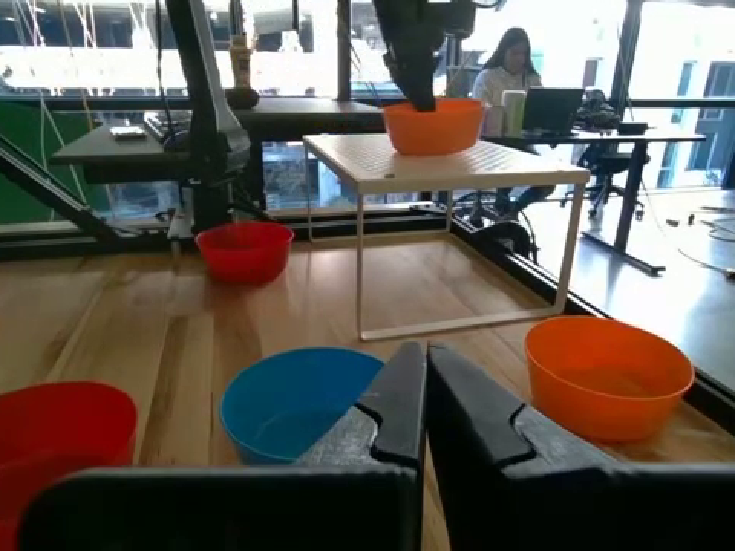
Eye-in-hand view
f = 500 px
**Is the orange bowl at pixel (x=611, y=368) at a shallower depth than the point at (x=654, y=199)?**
yes

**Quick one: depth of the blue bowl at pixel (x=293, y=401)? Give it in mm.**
374 mm

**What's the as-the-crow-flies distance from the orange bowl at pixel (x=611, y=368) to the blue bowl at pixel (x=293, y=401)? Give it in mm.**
260 mm

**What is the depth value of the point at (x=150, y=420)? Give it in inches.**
14.8 in

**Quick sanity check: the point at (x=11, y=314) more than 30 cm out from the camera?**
yes

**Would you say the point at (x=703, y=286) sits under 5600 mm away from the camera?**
yes

